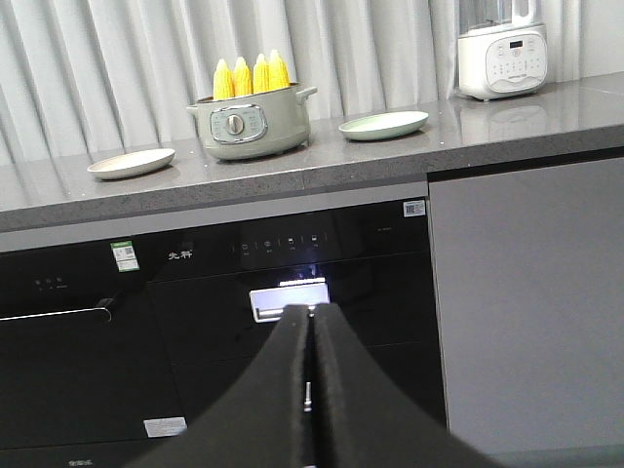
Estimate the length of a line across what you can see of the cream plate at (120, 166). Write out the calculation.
Real size ≈ 17.7 cm
Opposite edges: (91, 172), (172, 156)
Apparent size = √((172 − 91)² + (172 − 156)²) = 83 px
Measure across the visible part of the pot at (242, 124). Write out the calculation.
Real size ≈ 23.7 cm
Opposite edges: (199, 132), (307, 114)
Apparent size = √((307 − 199)² + (132 − 114)²) = 109 px
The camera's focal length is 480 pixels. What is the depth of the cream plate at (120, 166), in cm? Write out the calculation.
Distance = focal length × real size / apparent size = 480 × 17.7 / 83 = 102.4 cm
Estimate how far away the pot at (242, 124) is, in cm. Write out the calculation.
Distance = focal length × real size / apparent size = 480 × 23.7 / 109 = 104.4 cm
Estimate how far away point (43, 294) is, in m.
1.036
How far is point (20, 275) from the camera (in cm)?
102.3
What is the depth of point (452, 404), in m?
1.063
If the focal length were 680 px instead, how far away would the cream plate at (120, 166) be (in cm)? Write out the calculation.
Distance = focal length × real size / apparent size = 680 × 17.7 / 83 = 145.0 cm
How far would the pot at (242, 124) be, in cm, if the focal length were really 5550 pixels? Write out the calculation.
Distance = focal length × real size / apparent size = 5550 × 23.7 / 109 = 1206.7 cm
